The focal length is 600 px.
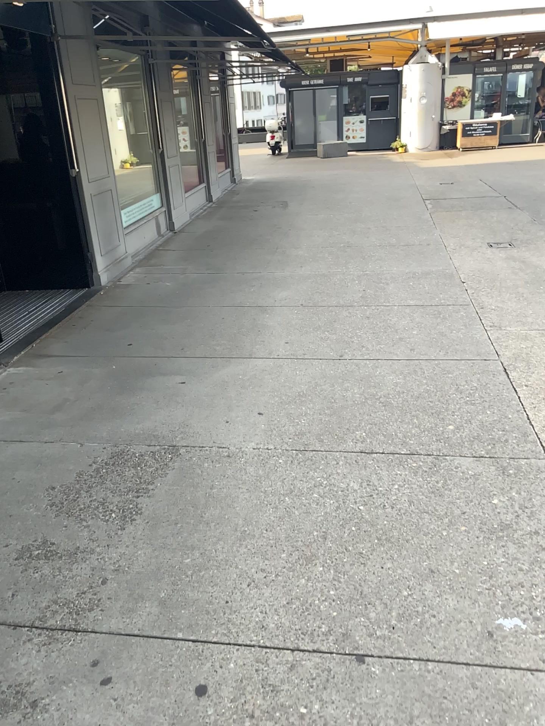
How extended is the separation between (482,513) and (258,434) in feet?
3.70

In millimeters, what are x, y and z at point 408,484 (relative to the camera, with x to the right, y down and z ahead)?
(567, 536, 2492)

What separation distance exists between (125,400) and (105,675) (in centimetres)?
186

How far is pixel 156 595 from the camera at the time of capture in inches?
78.6

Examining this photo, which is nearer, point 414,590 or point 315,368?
point 414,590

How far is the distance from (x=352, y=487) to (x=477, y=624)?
2.60 feet

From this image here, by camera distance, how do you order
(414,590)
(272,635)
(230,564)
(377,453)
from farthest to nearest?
(377,453) > (230,564) > (414,590) > (272,635)

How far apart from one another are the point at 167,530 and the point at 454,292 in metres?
3.42

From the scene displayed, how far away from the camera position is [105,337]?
14.5 feet

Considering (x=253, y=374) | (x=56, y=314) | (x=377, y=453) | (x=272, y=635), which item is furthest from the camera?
(x=56, y=314)

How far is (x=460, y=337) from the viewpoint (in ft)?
13.1

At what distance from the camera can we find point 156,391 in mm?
3504

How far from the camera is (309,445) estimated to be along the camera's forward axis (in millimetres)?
2852

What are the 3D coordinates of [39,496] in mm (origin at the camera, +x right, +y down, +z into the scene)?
(-986, 602, 2572)

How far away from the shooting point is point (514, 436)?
9.18 ft

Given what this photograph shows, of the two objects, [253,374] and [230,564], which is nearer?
[230,564]

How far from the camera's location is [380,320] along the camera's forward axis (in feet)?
14.4

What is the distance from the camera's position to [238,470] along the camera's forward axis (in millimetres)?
2686

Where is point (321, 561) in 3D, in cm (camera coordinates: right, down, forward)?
(17, 72, 211)

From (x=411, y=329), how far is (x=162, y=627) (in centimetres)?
287

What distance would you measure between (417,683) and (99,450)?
1.81 m

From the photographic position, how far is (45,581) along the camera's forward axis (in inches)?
82.1
